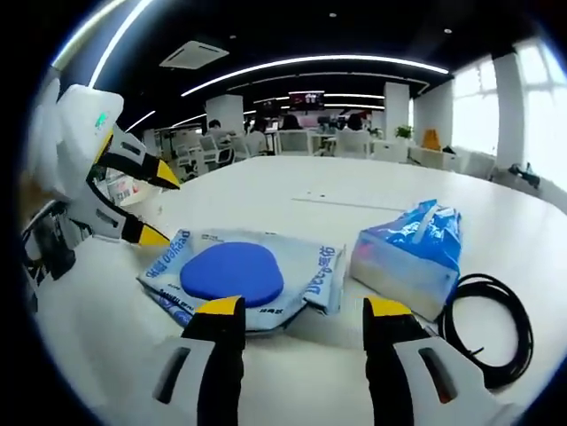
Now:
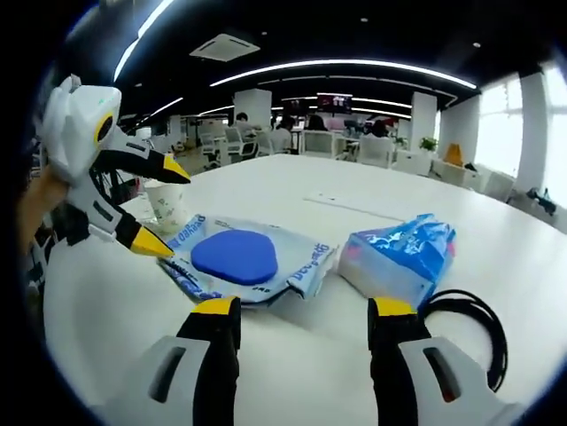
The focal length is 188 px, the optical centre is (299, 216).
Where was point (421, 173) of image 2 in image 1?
[401, 161]
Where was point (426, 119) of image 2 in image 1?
[399, 108]
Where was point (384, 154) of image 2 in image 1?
[362, 147]
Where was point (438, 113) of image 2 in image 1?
[410, 101]
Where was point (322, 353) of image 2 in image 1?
[355, 368]
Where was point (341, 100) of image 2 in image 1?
[313, 97]
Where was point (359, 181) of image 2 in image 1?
[344, 175]
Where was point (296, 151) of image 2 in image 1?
[272, 152]
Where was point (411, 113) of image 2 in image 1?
[384, 103]
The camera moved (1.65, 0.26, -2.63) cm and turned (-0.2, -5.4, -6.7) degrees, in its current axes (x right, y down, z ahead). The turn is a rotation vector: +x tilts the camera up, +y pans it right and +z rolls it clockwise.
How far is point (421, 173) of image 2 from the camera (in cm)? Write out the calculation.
Same point in image 1: (401, 161)
Lens distortion: too large to triangulate
Depth by eye ≈ 283.3 cm
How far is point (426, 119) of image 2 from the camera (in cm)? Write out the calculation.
Same point in image 1: (399, 108)
Lens distortion: too large to triangulate
Depth by eye ≈ 411.3 cm
